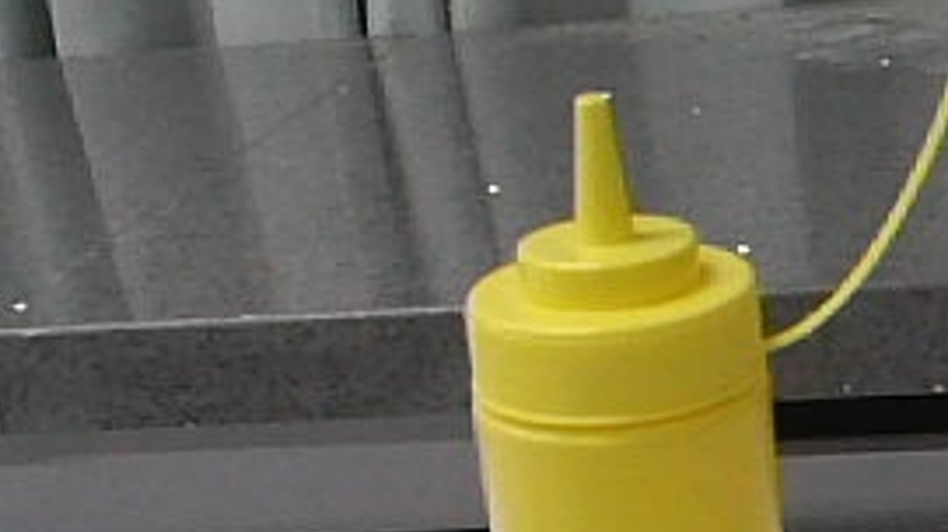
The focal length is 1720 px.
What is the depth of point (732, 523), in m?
0.35
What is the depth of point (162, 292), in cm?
62.7
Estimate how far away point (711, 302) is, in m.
0.34
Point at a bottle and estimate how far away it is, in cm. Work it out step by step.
Pixel: (620, 379)
Edges: (487, 502), (773, 475)
Span in pixels = sqrt((773 - 487)^2 + (502 - 475)^2) = 287 px
True span: about 5.9 cm
Depth = focal length * true span / span in pixels = 1720 * 5.9 / 287 = 35.4 cm
